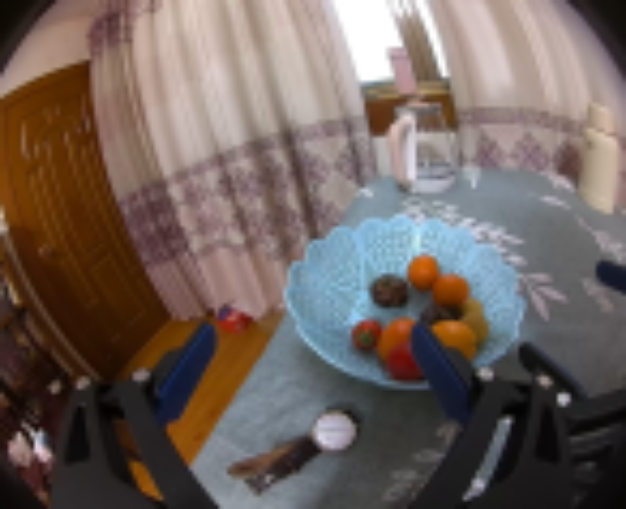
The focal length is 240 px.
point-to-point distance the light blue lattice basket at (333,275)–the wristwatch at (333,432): 16.3 cm
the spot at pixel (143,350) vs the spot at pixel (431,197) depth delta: 86.3 cm
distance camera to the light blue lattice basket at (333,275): 26.1 cm
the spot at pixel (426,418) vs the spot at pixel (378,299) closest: The spot at pixel (426,418)
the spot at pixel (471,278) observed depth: 21.6 cm
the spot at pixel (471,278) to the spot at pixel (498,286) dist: 4.0 cm
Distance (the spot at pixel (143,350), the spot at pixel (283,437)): 170.4 cm
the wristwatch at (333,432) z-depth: 13.7 cm
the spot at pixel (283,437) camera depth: 14.8 cm
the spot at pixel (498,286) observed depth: 17.7 cm
